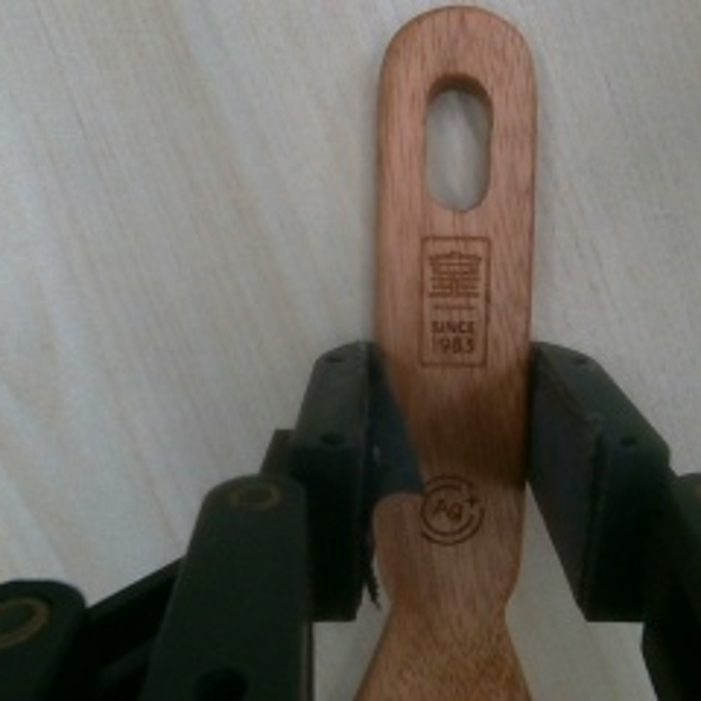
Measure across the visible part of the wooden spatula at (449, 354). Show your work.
Real size ~ 2.0 cm
Edge pixels: (385, 354), (528, 356)
Size in pixels = sqrt((528 - 385)**2 + (356 - 354)**2) = 143 px
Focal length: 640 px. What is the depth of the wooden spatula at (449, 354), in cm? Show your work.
Distance = focal length * real size / size in pixels = 640 * 2.0 / 143 = 9.0 cm
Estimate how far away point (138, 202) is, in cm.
10.7
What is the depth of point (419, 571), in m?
0.09
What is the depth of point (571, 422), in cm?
7.6
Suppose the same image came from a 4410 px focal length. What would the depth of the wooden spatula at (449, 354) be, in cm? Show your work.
Distance = focal length * real size / size in pixels = 4410 * 2.0 / 143 = 61.7 cm
